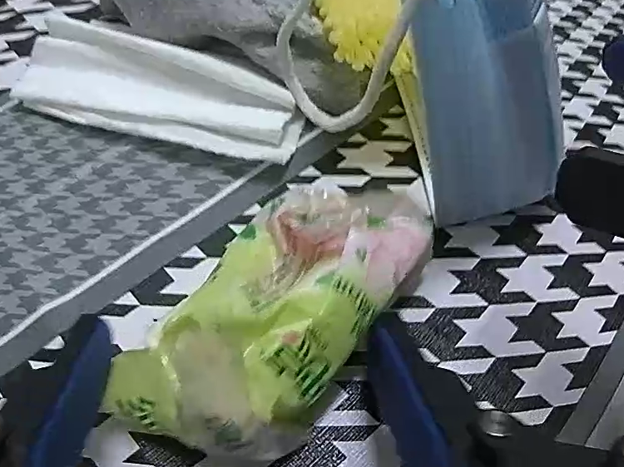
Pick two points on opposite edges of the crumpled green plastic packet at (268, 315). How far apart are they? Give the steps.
Physical span: about 3.7 cm
Edge pixels: (218, 265), (333, 380)
Apparent span = sqrt((333 - 218)^2 + (380 - 265)^2) = 163 px
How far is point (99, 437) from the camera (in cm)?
11.6
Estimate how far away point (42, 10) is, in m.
0.264
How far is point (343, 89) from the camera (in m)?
0.177
